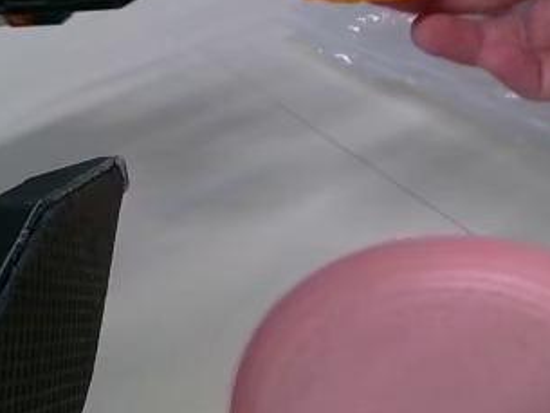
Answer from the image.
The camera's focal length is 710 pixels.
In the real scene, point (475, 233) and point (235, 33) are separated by 34.9 centimetres, point to point.
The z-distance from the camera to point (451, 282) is 36.4 centimetres.
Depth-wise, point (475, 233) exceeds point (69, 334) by 31.9 centimetres.
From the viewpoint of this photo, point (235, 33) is 66.0 centimetres away.
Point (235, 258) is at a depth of 40.6 centimetres.
